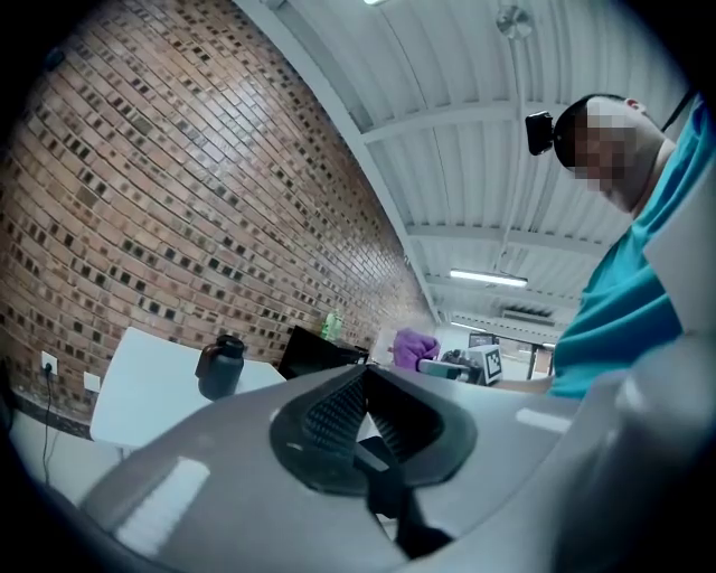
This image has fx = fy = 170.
Taking depth into account, what's the distance between the point at <337, 142> and the point at <508, 315>, in metres? No need to be exact. Return JSON.
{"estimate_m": 4.8}

How much is the distance from the point at <282, 235> to the point at <295, 325>, in metres? No need to be exact. Return JSON.
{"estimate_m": 0.6}

Where along the depth axis is the point at <461, 285>, counting from the camera, in metres? No need to be exact. Return JSON.
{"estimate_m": 3.3}

